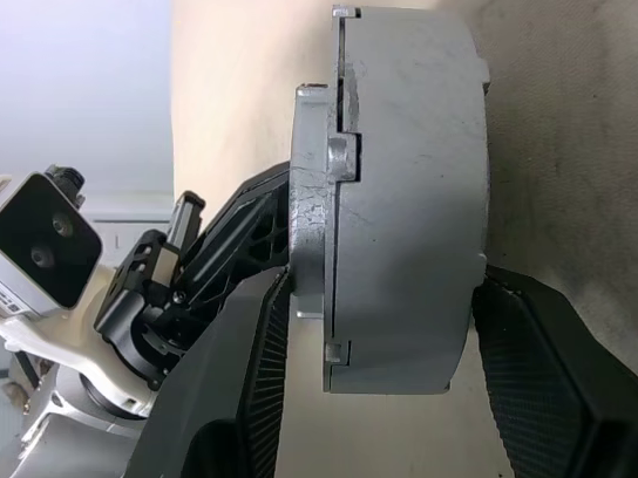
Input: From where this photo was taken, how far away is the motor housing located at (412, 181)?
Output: 78mm
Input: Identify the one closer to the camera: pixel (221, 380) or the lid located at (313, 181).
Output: Pixel (221, 380)
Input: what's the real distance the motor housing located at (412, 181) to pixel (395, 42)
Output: 30mm
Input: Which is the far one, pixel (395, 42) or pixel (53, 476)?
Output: Pixel (53, 476)
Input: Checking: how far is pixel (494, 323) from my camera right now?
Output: 83mm
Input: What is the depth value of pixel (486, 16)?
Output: 124mm
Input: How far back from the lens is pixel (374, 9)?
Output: 93mm
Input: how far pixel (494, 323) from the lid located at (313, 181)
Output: 43mm
